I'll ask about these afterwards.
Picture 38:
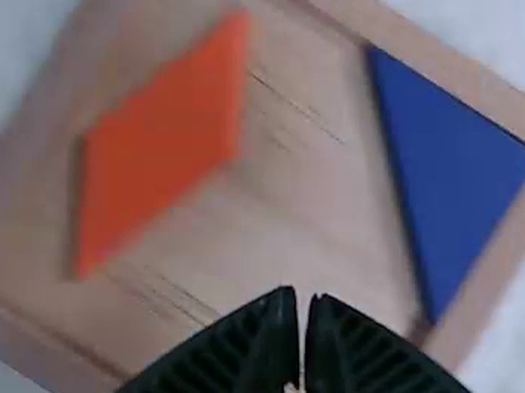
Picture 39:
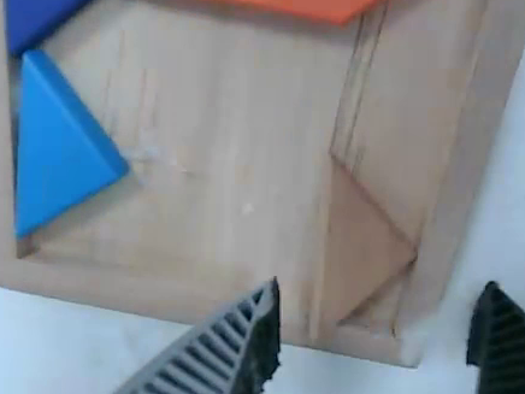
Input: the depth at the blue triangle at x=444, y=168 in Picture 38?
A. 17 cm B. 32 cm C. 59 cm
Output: A.
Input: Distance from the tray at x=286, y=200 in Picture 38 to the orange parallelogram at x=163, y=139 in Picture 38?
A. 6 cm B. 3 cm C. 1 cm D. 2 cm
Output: B.
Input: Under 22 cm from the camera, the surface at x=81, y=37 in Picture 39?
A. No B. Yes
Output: B.
